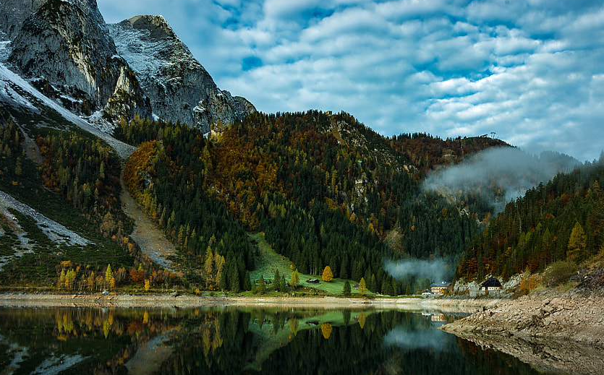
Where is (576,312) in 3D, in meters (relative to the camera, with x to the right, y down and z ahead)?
(21.86, 10.03, 31.31)

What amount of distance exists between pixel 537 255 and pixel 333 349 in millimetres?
50205

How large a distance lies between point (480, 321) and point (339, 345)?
18.9 meters

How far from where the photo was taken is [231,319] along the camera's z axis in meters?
63.7

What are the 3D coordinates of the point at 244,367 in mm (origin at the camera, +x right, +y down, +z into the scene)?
(-3182, 10618, 24611)

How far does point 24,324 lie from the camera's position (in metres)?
47.9

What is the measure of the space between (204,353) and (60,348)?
10.0m

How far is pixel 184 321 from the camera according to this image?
57465 millimetres

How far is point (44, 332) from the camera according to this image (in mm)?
41553

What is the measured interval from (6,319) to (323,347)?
42120 millimetres

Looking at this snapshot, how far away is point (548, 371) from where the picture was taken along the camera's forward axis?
1800cm

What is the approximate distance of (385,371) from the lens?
2284 cm

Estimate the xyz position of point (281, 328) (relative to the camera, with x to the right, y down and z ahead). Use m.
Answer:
(-2.15, 17.22, 50.82)

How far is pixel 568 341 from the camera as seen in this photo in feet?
85.4

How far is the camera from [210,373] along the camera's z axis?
22.6m

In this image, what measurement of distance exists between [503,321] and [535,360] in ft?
67.5

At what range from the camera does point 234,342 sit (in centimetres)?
3640
